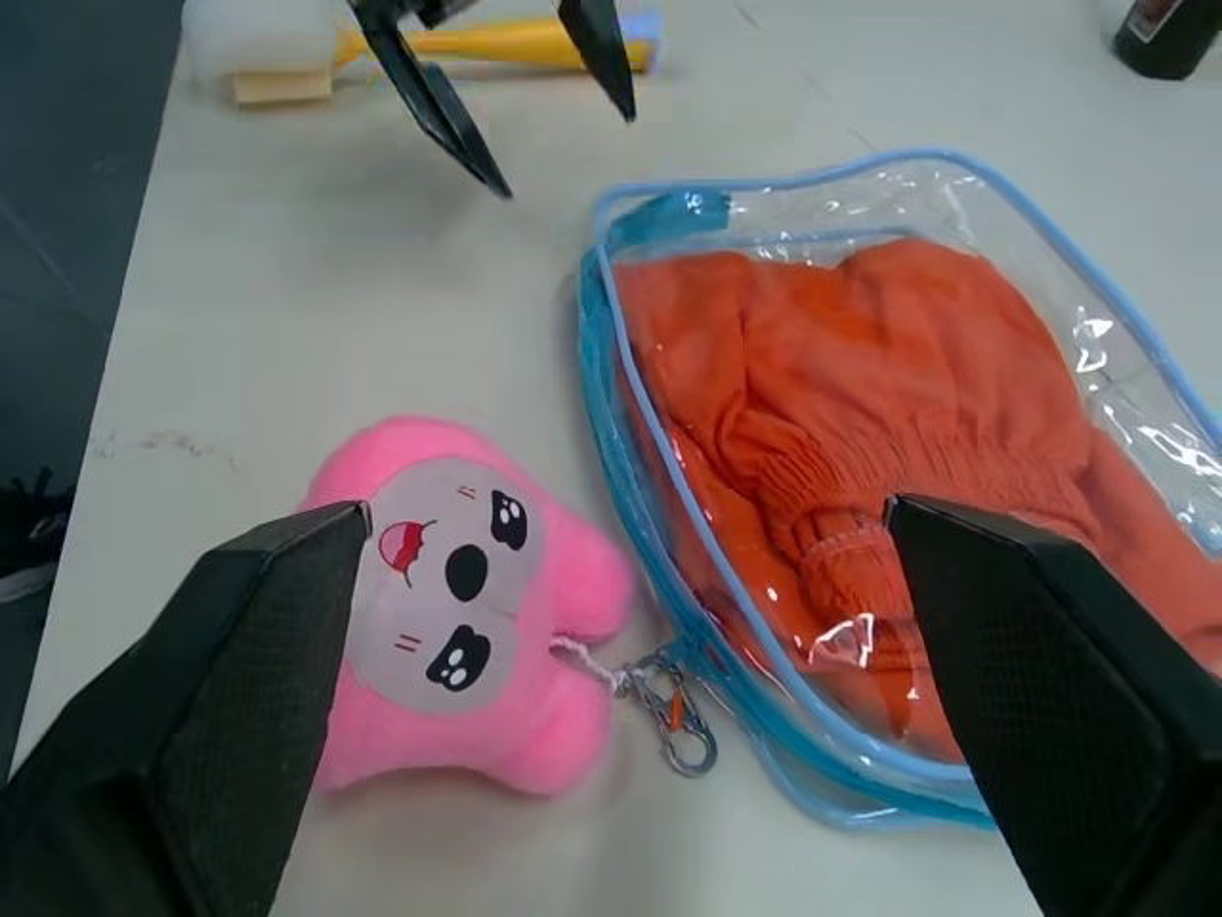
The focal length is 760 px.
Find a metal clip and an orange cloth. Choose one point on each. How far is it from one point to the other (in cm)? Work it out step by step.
Metal clip: at (676, 715), depth: about 21.6 cm
Orange cloth: at (816, 392), depth: about 26.5 cm
Offset across the image: about 11.0 cm
Depth offset = 26.5 - 21.6 = 4.9 cm
Distance = sqrt(offset across the image^2 + depth offset^2) = sqrt(11.0^2 + 4.9^2) = 12.0 cm
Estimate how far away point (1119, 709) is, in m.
0.060
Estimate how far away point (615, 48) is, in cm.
28.1
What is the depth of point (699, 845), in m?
0.203
